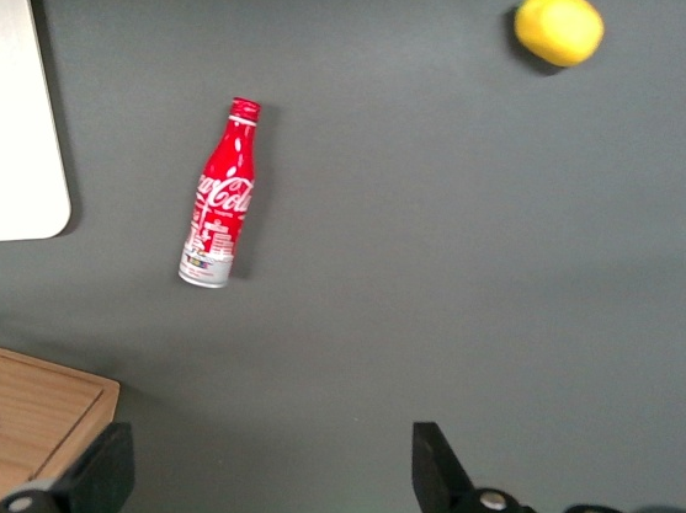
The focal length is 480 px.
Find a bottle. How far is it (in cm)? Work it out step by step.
Pixel: (224, 191)
Edge pixels: (201, 285), (247, 99)
Size in pixels = sqrt((247 - 201)^2 + (285 - 99)^2) = 192 px
Actual size: about 18.5 cm
Distance = focal length * actual size / size in pixels = 480 * 18.5 / 192 = 46.2 cm
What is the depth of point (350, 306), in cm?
53.5
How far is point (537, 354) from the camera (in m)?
0.55
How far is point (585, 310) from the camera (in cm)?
53.8
